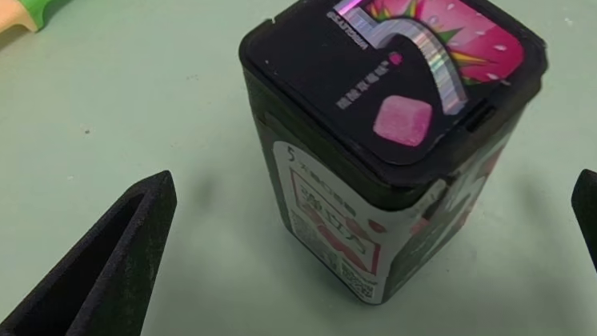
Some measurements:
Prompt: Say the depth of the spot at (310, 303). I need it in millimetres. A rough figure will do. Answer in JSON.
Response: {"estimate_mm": 149}

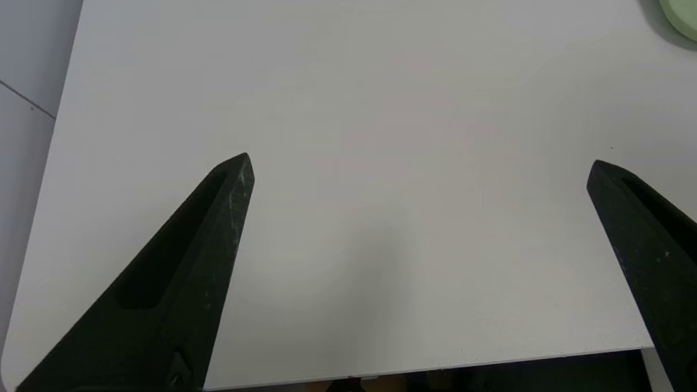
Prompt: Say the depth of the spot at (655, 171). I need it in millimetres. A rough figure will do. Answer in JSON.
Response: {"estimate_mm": 247}

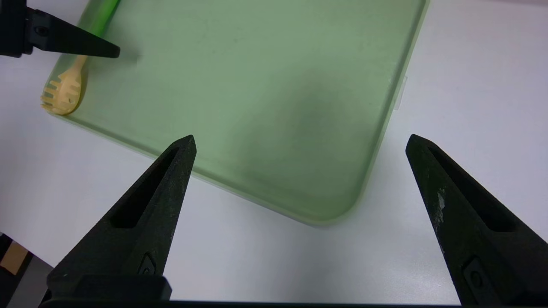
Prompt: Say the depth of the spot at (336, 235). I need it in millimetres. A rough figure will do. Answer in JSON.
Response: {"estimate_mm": 215}

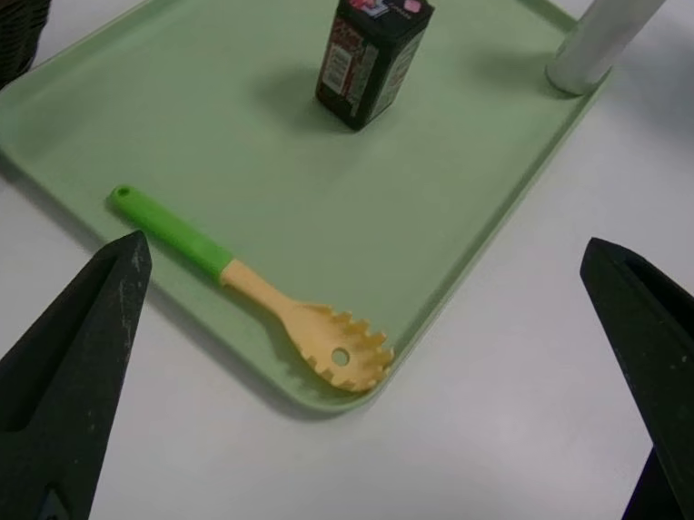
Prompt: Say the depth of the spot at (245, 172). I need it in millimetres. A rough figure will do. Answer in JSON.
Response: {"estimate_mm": 349}

